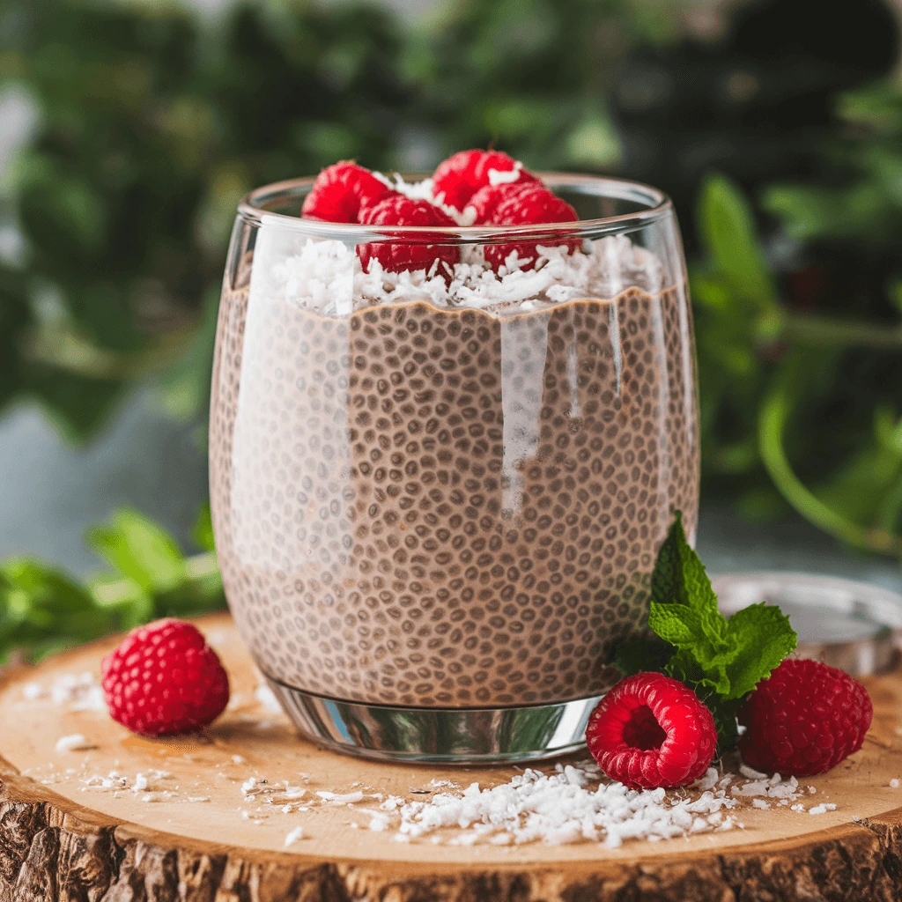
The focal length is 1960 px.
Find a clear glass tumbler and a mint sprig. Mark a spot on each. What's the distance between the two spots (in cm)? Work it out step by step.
Clear glass tumbler: pixel (449, 467), depth ≈ 32.0 cm
Mint sprig: pixel (705, 637), depth ≈ 32.5 cm
Offset in the image plane ≈ 5.1 cm
Depth offset = 32.5 - 32.0 = 0.5 cm
Distance = √(offset in the image plane² + depth offset²) = √(5.1² + 0.5²) = 5.1 cm
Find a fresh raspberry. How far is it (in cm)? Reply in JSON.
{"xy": [651, 733], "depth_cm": 32.7}
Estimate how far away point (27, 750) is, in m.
0.344
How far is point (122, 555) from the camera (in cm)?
43.3
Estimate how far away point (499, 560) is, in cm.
32.3
